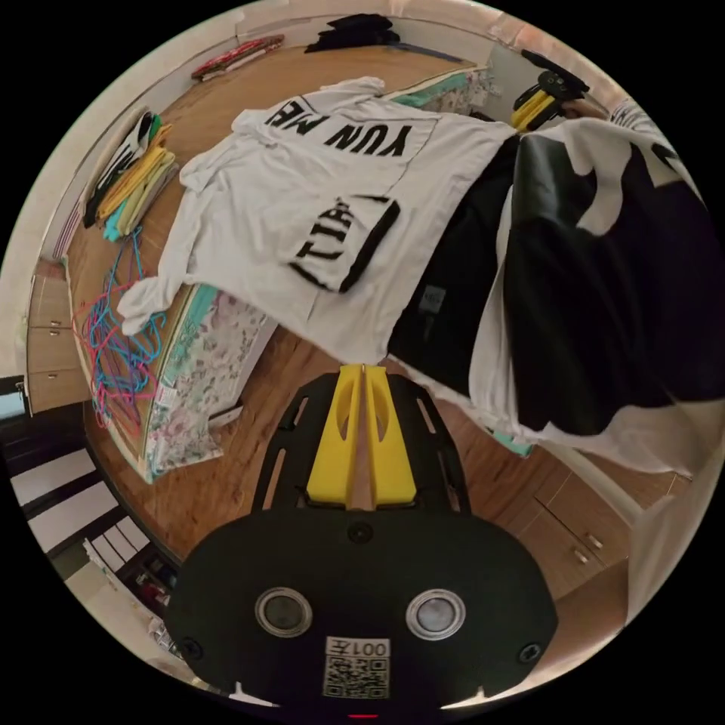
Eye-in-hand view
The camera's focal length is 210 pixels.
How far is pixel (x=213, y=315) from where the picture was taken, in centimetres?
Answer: It's 36.0 centimetres away.
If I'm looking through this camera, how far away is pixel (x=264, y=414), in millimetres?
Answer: Close to 873 millimetres.
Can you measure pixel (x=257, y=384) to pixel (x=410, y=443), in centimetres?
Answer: About 93.4 centimetres, straight-line.
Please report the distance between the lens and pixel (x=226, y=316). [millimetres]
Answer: It's 402 millimetres away.
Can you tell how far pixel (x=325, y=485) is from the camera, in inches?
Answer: It's 2.5 inches away.
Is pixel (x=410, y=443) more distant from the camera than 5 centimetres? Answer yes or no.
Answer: yes
